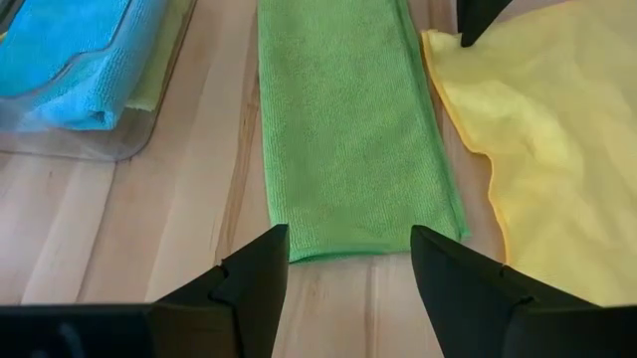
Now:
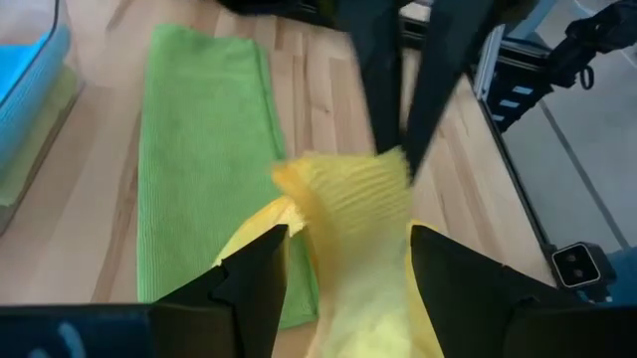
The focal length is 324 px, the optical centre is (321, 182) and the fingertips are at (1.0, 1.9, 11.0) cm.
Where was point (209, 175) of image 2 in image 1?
[332, 77]
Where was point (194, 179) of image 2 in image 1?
[316, 82]
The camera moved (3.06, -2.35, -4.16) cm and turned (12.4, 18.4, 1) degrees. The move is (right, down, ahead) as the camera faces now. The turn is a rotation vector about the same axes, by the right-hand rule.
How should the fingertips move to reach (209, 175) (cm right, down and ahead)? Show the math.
Match in image 1: (332, 77)
Lens distortion: small
Corrected for the turn = (332, 77) rotated by (-12.4, -18.4, -1) degrees = (226, 149)
Shift in y = 149 - 175 = -26 px
Pixels from centre = 149 - 182 = -33 px
Depth = (focal length · move down - pixels from centre · move ahead) / shift = (324 · (-2.35) - (-33) · (-4.16)) / (-26) = (-761.4 - 137.28) / (-26) = -898.68 / (-26) = 34.6 cm
Right of the camera = (x - centre x) · depth / focal length = (209 - 321) · 34.6 / 324 = -12.0 cm
Down from the camera = (y - centre y) · depth / focal length = (175 - 182) · 34.6 / 324 = -0.7 cm
From the fingertips = (right, down, depth) - fingertips = (-12.0, -0.7, 34.6) - (1.0, 1.9, 11.0) = (-13.0, -2.6, 23.6) cm
Between the fingers? no
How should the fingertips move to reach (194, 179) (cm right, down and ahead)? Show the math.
Match in image 1: (316, 82)
Lens distortion: small
Corrected for the turn = (316, 82) rotated by (-12.4, -18.4, -1) degrees = (209, 153)
Shift in y = 153 - 179 = -26 px
Pixels from centre = 153 - 182 = -29 px
Depth = (focal length · move down - pixels from centre · move ahead) / shift = (324 · (-2.35) - (-29) · (-4.16)) / (-26) = (-761.4 - 120.64) / (-26) = -882.04 / (-26) = 33.9 cm
Right of the camera = (x - centre x) · depth / focal length = (194 - 321) · 33.9 / 324 = -13.3 cm
Down from the camera = (y - centre y) · depth / focal length = (179 - 182) · 33.9 / 324 = -0.3 cm
From the fingertips = (right, down, depth) - fingertips = (-13.3, -0.3, 33.9) - (1.0, 1.9, 11.0) = (-14.3, -2.2, 22.9) cm
Between the fingers? no
